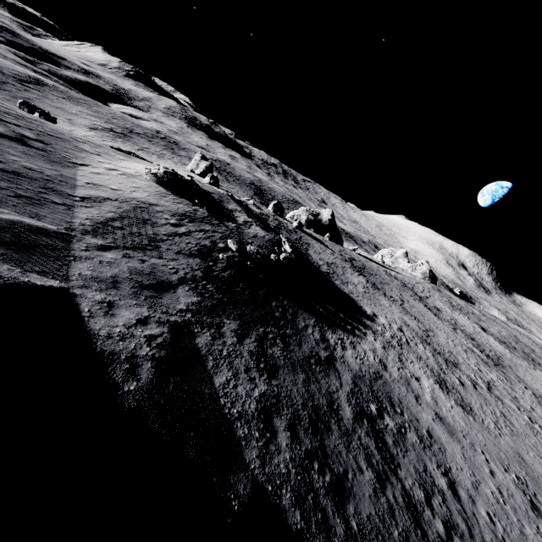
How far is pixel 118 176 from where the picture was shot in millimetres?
17641

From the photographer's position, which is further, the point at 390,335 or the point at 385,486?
the point at 390,335

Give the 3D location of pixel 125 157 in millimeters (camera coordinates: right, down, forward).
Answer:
(-13281, -10338, 24781)

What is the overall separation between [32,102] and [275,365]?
63577 millimetres

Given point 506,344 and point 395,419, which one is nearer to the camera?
point 395,419

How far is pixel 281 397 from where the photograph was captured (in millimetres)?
9602

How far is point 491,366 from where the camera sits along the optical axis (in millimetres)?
32344

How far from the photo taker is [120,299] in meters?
8.97

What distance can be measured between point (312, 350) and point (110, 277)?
10.3 m

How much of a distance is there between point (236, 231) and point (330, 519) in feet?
57.3

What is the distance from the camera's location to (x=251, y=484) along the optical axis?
6.12 metres

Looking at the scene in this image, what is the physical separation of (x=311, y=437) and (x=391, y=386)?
9.40 m

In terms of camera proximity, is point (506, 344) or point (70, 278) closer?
point (70, 278)

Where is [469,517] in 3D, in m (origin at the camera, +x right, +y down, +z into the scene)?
(7.41, 9.22, 10.12)

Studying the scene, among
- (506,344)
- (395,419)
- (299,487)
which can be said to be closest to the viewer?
(299,487)

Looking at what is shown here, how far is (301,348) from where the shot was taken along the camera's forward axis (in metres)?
14.1

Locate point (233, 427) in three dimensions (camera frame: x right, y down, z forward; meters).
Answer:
(-1.01, 4.20, 7.29)

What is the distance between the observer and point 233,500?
5.40m

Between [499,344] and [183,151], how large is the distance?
87707 millimetres

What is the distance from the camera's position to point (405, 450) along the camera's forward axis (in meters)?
11.6

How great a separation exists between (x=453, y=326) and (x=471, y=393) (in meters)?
23.9

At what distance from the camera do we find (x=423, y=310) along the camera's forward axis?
1617 inches

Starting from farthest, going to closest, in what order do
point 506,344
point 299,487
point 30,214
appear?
point 506,344 > point 30,214 > point 299,487
